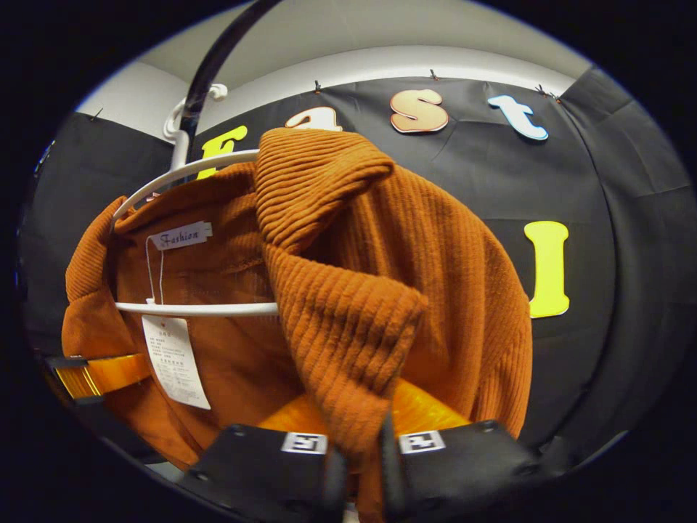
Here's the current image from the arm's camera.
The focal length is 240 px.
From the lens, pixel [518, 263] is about 0.480 m away.
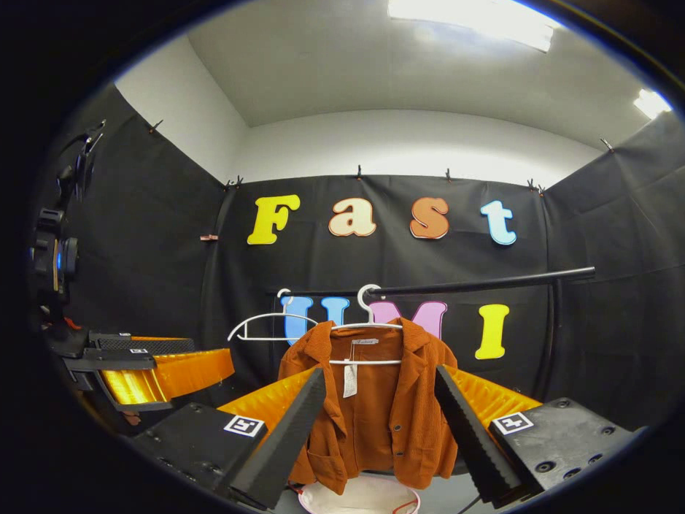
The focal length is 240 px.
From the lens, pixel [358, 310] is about 1.007 m away.
